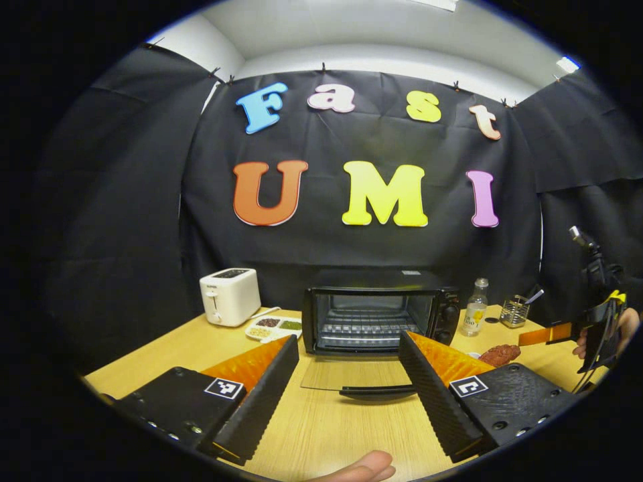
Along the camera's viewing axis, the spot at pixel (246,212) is 75.8 centimetres out.
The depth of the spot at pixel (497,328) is 40.9 centimetres.
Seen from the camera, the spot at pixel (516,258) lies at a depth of 64.3 centimetres.
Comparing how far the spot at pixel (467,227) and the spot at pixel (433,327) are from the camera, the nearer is the spot at pixel (433,327).
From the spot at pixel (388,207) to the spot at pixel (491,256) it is 50.0 centimetres.
